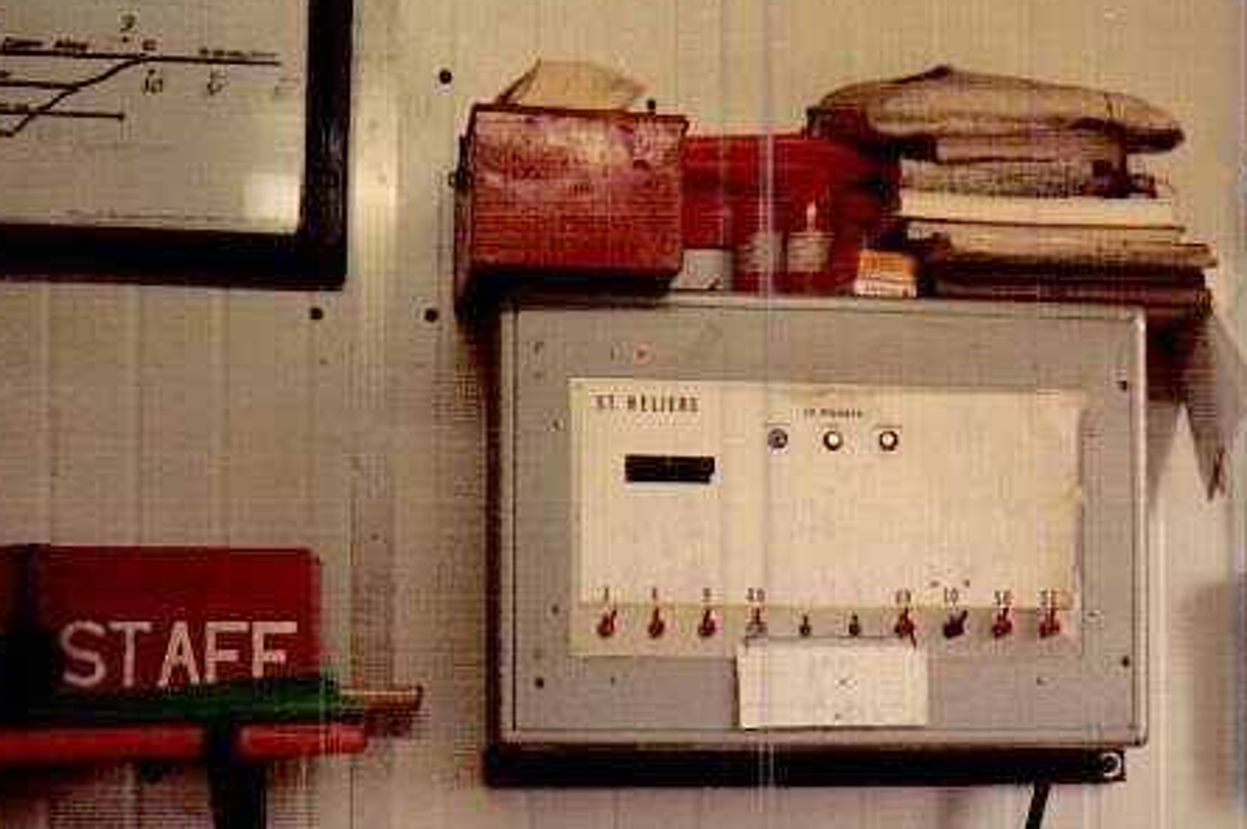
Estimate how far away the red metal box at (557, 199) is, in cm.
257.6
